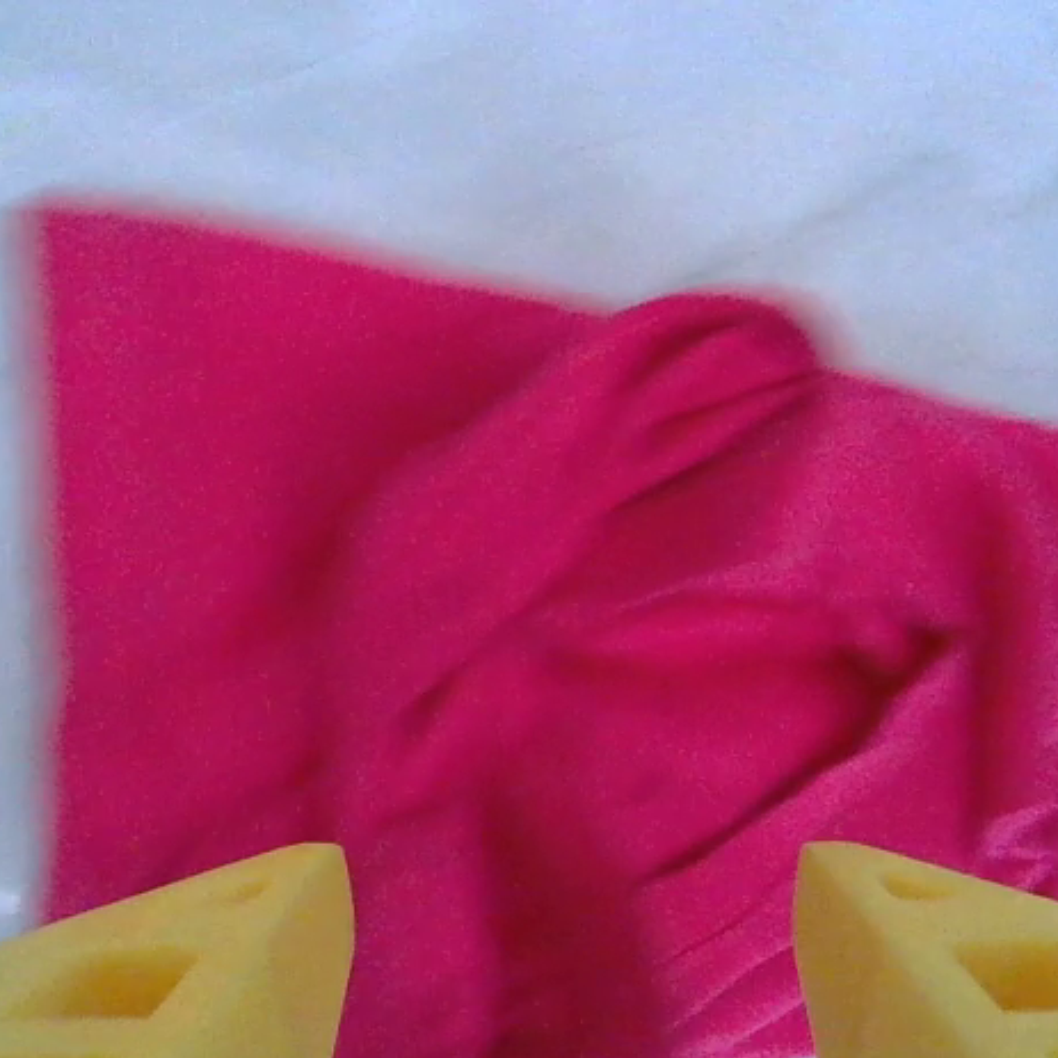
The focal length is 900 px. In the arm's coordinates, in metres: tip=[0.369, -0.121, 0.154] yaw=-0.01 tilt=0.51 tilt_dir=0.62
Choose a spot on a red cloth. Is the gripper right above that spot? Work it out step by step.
Red cloth: at (565, 611)
Where the gripper would land: (348, 631)
Offset right in the picture: about 0.053 m
Offset up in the picture: about -0.001 m
Picture right, in the arm's axes = (cos(yaw), sin(yaw)) = (cos(-0.01), sin(-0.01)) = (1.000, -0.010)
Picture up, in the arm's axes = (-sin(yaw), cos(yaw)) = (0.010, 1.000)
Move = offset right * picture right + offset up * picture up = 0.053 * (1.000, -0.010) + (-0.001) * (0.010, 1.000) = (0.053, -0.002) m
Goal = tip + move = (0.369, -0.121) + (0.053, -0.002) = (0.422, -0.123) m
Length of the move = sqrt(0.053^2 + (-0.002)^2) = 0.053 m
Lined up (within 0.02 m)? 0.053 >= 0.02, so no
